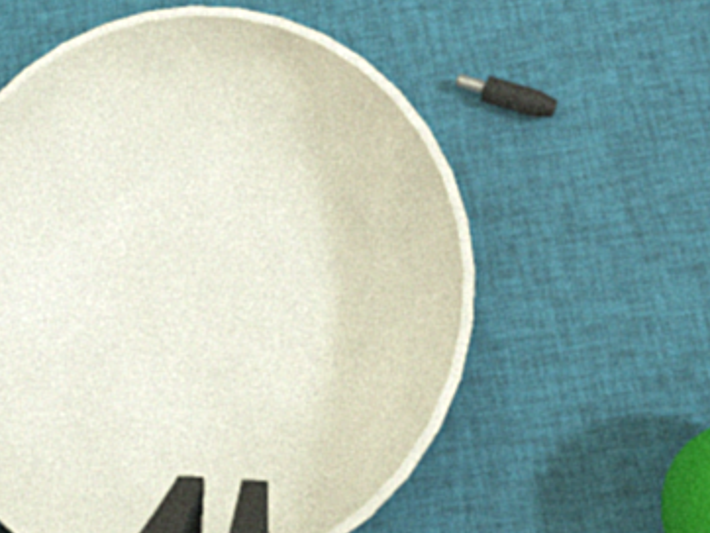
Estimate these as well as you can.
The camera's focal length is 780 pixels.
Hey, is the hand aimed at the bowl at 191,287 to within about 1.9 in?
Yes
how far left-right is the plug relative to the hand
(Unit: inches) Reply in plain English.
Approximately 3.5 in right.
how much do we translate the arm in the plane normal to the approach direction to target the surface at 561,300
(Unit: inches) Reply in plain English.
Correction is 4.1 in right and 0.2 in up.
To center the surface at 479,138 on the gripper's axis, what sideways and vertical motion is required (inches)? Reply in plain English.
Shift it 3.1 in right and 2.5 in up.
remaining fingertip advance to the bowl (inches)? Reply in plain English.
6.5 in from the fingertips.
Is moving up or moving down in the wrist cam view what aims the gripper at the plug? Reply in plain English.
Nudge it up.
